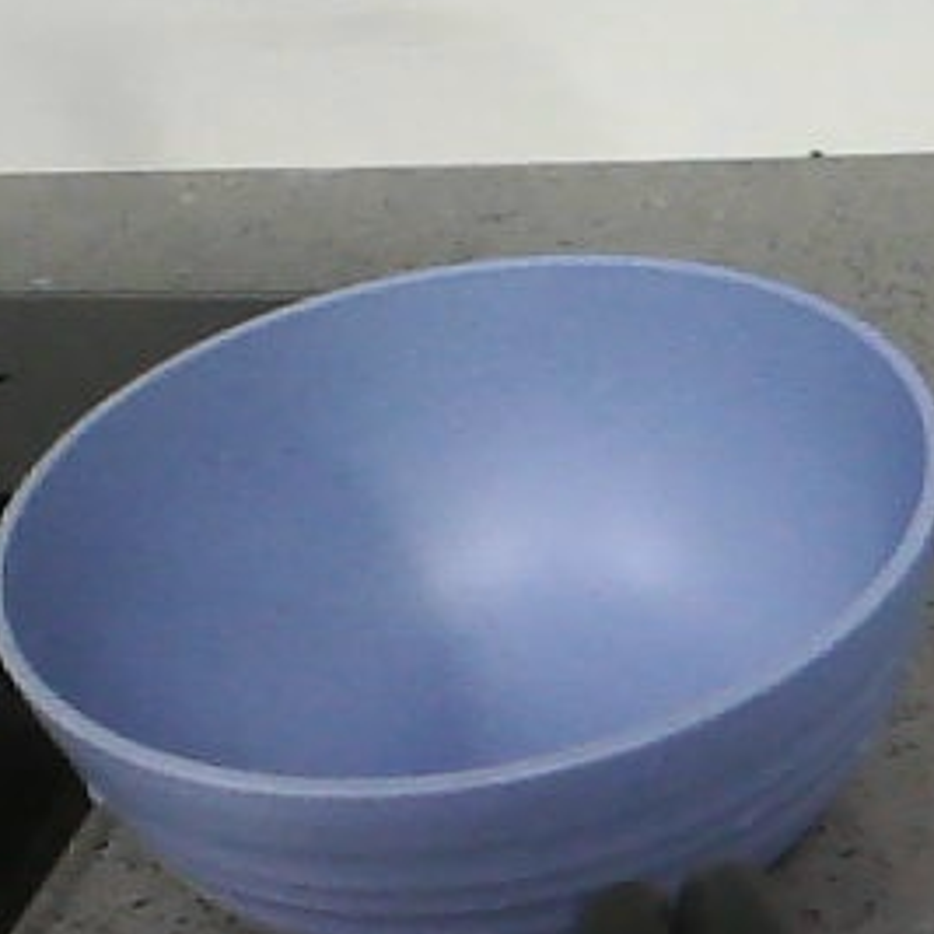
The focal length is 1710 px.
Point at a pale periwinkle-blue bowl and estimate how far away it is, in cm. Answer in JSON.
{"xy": [470, 599], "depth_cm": 32.8}
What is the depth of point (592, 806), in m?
0.211
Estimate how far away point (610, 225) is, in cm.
50.7
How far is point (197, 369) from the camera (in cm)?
30.5
